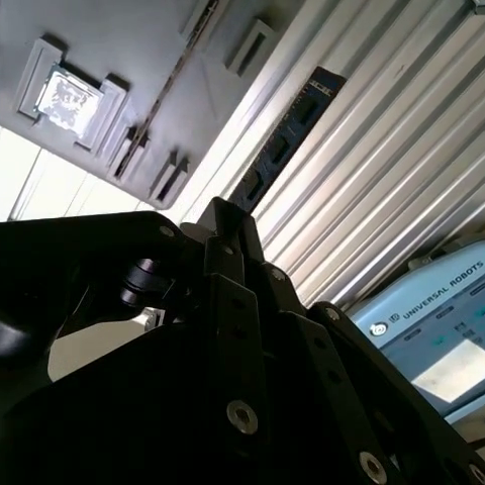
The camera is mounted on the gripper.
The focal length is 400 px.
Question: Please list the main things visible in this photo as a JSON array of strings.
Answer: ["black robotic gripper", "memory module", "grey panel with slots", "square chip in a holder", "ridged metal surface", "light blue device with a screen"]

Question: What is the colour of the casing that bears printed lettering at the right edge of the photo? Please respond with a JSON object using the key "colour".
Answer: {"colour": "light blue"}

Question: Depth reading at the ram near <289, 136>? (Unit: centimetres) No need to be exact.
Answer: 14 cm

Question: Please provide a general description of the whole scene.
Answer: A black gripper reaches in from the lower part of the view and appears to hold a dark memory module over a ridged, silver-coloured metal surface. At the upper left is a grey panel with slots and a shiny square component seated in a holder. At the right, part of a light blue device marked "Universal Robots" is visible.

